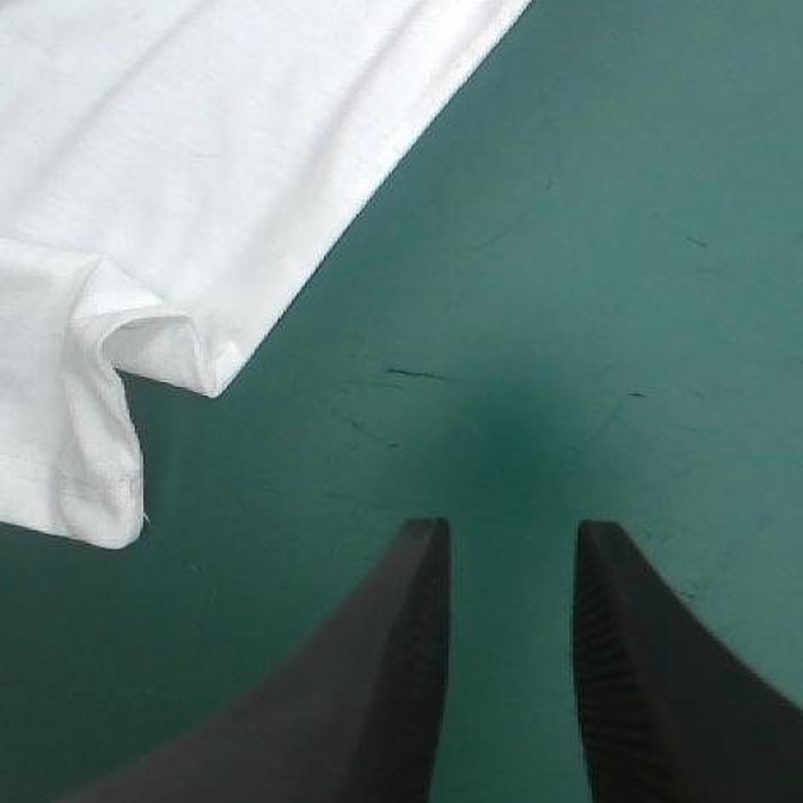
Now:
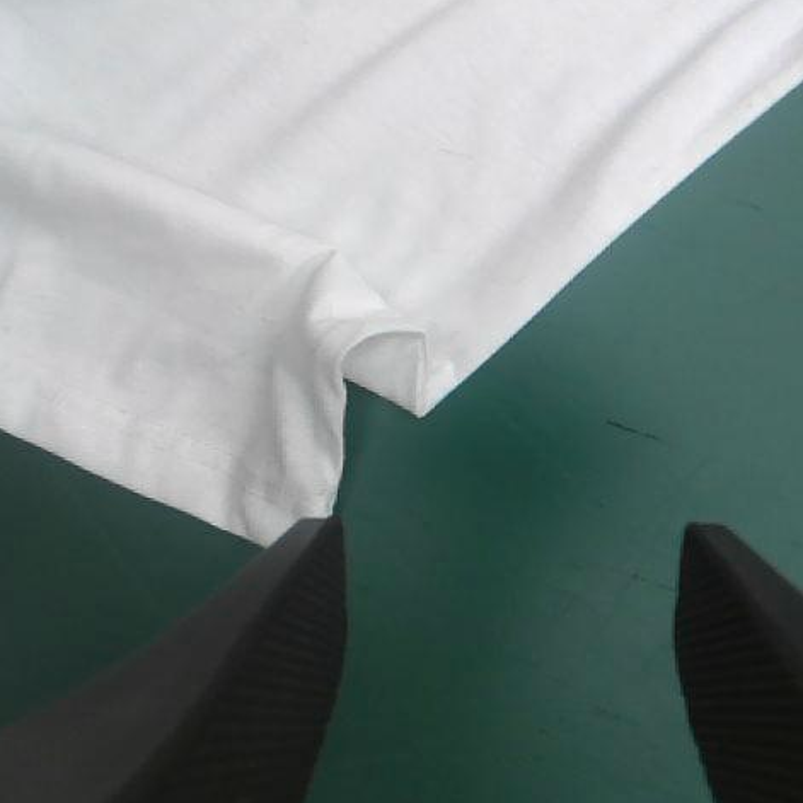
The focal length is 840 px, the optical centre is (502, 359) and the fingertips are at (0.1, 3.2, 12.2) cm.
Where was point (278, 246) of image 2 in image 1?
[48, 263]
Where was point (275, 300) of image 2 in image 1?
[57, 315]
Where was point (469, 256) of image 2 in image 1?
[235, 244]
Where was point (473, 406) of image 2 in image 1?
[267, 379]
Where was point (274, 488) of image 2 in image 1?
[82, 484]
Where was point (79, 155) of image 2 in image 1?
out of view
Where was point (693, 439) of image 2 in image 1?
[469, 371]
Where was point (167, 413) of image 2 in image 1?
out of view
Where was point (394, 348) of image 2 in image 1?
[169, 337]
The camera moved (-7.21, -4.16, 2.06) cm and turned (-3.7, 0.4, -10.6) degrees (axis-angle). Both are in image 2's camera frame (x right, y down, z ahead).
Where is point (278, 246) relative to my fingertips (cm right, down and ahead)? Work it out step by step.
Same point in image 1: (48, 263)
Lens distortion: small
Without the rotation = (48, 263) rotated by (3.7, -0.4, 10.6) degrees = (65, 123)
Disparity in x = 65 − 278 = -213 px
Pixels from centre = 65 − 502 = -437 px
Depth = (focal length × move right − pixels from centre × move ahead) / disparity = (840 × (-7.21) − (-437) × 2.06) / (-213) = (-6056.4 − (-900.22)) / (-213) = -5156.18 / (-213) = 24.2 cm
Right of the camera = (x − centre x) × depth / focal length = (278 − 502) × 24.2 / 840 = -6.5 cm
Down from the camera = (y − centre y) × depth / focal length = (246 − 359) × 24.2 / 840 = -3.3 cm
Offset = (right, down, depth) − fingertips = (-6.5, -3.3, 24.2) − (0.1, 3.2, 12.2) = (-6.6, -6.5, 12.0) cm
If I closed now, would that point be between the fingertips? no
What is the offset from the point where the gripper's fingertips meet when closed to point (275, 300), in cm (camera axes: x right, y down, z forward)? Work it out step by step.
Same point in image 1: (57, 315)
Lens distortion: small
Without the rotation = (57, 315) rotated by (3.7, -0.4, 10.6) degrees = (67, 177)
Disparity in x = 67 − 275 = -208 px
Pixels from centre = 67 − 502 = -435 px
Depth = (focal length × move right − pixels from centre × move ahead) / disparity = (840 × (-7.21) − (-435) × 2.06) / (-208) = (-6056.4 − (-896.1)) / (-208) = -5160.3 / (-208) = 24.8 cm
Right of the camera = (x − centre x) × depth / focal length = (275 − 502) × 24.8 / 840 = -6.7 cm
Down from the camera = (y − centre y) × depth / focal length = (300 − 359) × 24.8 / 840 = -1.7 cm
Offset = (right, down, depth) − fingertips = (-6.7, -1.7, 24.8) − (0.1, 3.2, 12.2) = (-6.8, -4.9, 12.6) cm
If I closed now, would that point be between the fingertips? no
